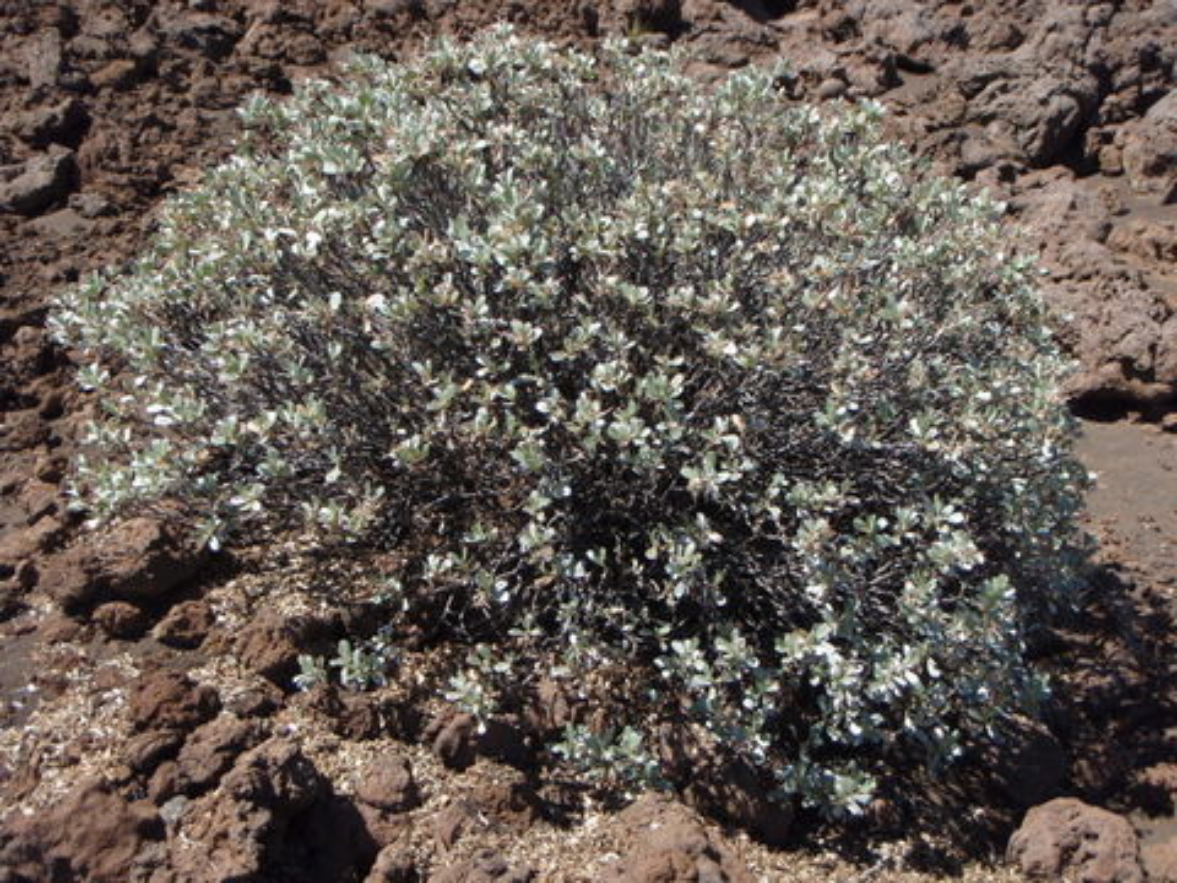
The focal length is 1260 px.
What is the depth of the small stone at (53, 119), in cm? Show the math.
Endpoints: (20, 139), (88, 113)
Actual size ~ 35.0 cm
Size in pixels = sqrt((88 - 20)**2 + (139 - 113)**2) = 73 px
Depth = focal length * actual size / size in pixels = 1260 * 35.0 / 73 = 604.1 cm
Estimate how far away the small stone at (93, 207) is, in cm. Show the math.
Endpoints: (68, 205), (111, 204)
Actual size ~ 19.5 cm
Size in pixels = sqrt((111 - 68)**2 + (205 - 204)**2) = 43 px
Depth = focal length * actual size / size in pixels = 1260 * 19.5 / 43 = 571.4 cm
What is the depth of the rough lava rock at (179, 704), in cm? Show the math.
Endpoints: (128, 701), (219, 700)
Actual size ~ 23.7 cm
Size in pixels = sqrt((219 - 128)**2 + (701 - 700)**2) = 91 px
Depth = focal length * actual size / size in pixels = 1260 * 23.7 / 91 = 328.2 cm
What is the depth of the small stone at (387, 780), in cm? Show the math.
Endpoints: (355, 787), (420, 787)
Actual size ~ 16.5 cm
Size in pixels = 420 - 355 = 65 px
Depth = focal length * actual size / size in pixels = 1260 * 16.5 / 65 = 319.8 cm
